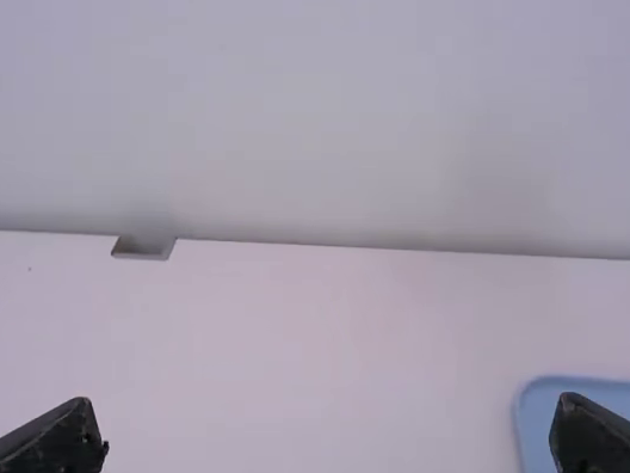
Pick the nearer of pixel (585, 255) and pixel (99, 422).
pixel (99, 422)
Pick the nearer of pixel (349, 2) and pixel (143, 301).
pixel (349, 2)
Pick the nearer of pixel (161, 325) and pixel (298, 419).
pixel (298, 419)
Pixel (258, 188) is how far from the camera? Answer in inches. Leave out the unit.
19.1
